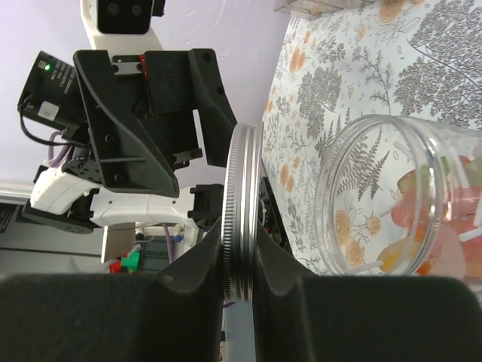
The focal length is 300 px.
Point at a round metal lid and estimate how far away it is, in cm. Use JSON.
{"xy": [242, 182], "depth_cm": 11.1}
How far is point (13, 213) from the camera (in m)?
0.986
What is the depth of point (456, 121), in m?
0.203
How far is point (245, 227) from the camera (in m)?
0.109
